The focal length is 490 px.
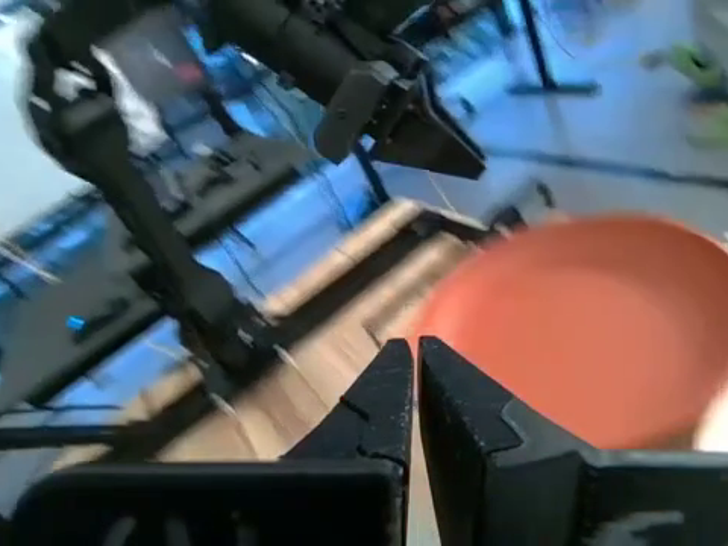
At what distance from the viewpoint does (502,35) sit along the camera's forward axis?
3.32m

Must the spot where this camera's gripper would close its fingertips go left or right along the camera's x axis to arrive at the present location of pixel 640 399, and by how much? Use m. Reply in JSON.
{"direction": "right", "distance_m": 0.139}

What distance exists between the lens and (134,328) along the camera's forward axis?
93.9 centimetres

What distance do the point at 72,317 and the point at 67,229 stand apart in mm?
2300

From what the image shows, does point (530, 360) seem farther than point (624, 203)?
No

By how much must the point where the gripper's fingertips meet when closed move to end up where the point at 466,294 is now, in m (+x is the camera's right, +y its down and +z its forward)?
(0.069, -0.002, 0.272)

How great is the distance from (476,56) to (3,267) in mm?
3255

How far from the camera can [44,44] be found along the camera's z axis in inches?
15.94

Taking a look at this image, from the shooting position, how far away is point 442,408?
7.8cm

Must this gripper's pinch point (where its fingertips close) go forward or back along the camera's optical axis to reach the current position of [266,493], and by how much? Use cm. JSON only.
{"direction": "back", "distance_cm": 7.4}

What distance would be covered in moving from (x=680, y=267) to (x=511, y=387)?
0.421 ft

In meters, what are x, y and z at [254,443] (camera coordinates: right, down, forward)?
(-0.135, 0.210, 0.604)

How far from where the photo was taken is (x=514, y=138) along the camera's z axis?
2731mm

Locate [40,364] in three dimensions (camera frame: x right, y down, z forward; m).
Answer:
(-0.632, 0.179, 0.952)

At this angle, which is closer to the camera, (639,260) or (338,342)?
(639,260)

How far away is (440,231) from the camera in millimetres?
786

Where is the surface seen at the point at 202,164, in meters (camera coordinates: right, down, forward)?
(-0.374, -0.251, 1.140)

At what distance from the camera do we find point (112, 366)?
944 mm

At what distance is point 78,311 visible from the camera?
1069mm

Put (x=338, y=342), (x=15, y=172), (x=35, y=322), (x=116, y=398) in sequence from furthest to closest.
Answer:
(x=15, y=172) > (x=35, y=322) > (x=116, y=398) > (x=338, y=342)

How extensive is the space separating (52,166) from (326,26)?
3152mm

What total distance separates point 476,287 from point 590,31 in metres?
3.53

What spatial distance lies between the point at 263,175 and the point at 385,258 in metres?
0.37

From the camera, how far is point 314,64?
0.994 ft

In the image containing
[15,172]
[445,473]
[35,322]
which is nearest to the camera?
[445,473]

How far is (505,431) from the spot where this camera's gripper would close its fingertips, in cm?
4.5

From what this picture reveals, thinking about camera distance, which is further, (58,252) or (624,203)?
(58,252)
